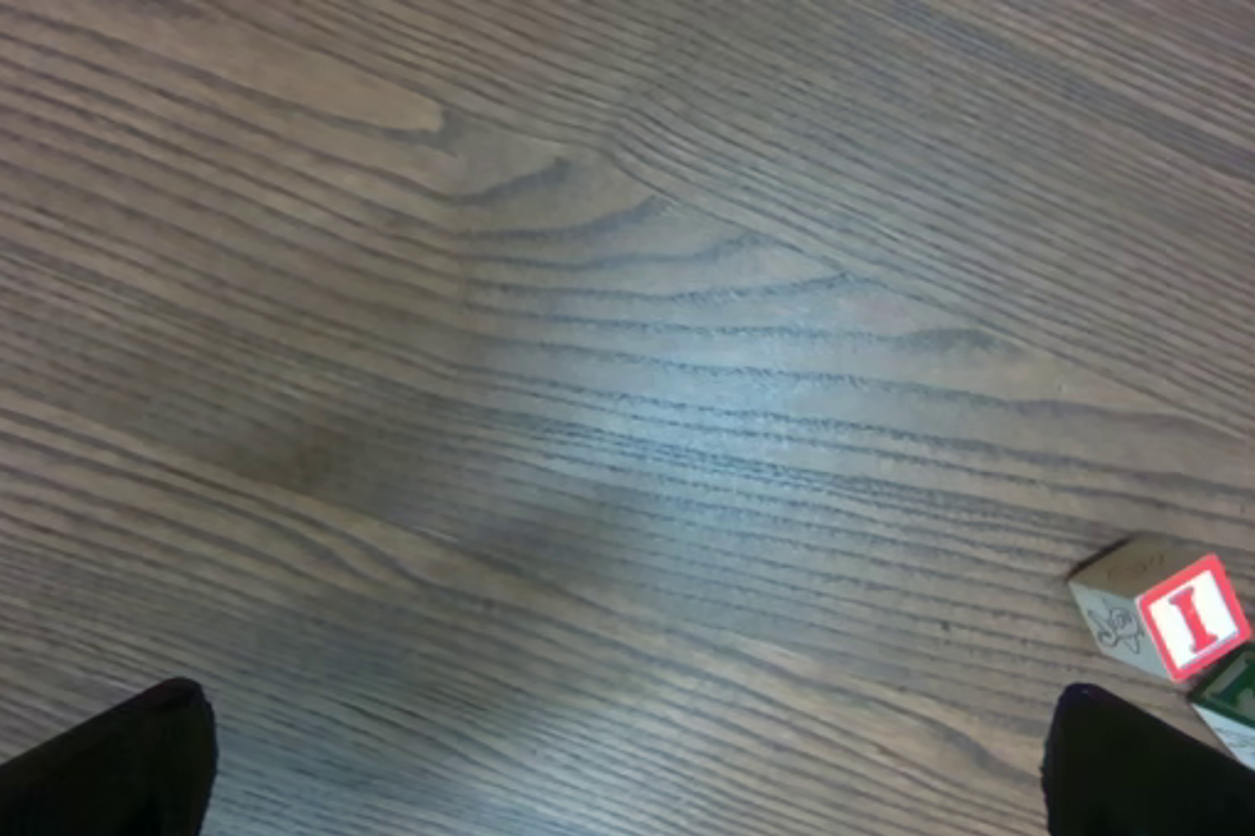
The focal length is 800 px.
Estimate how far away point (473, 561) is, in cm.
24.1
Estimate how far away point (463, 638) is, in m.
0.242
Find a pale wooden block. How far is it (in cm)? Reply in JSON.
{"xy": [1152, 591], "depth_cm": 23.6}
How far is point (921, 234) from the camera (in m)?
0.256
